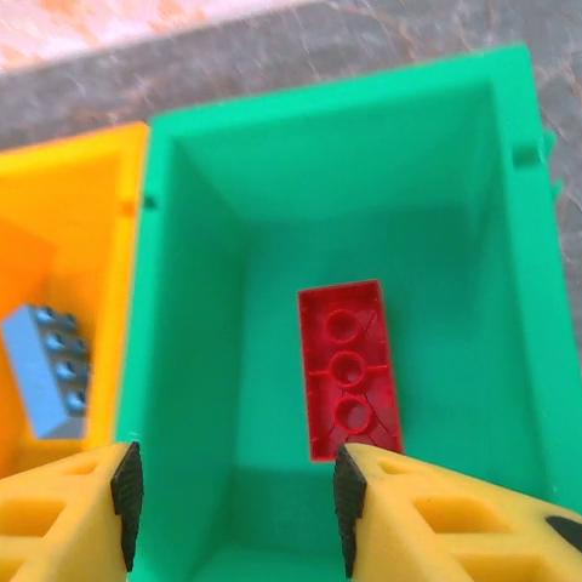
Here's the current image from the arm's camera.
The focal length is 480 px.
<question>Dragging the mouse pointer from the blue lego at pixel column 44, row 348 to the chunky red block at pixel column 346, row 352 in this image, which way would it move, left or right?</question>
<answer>right</answer>
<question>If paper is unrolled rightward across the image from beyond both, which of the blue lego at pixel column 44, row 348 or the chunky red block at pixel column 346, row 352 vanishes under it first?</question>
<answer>the blue lego</answer>
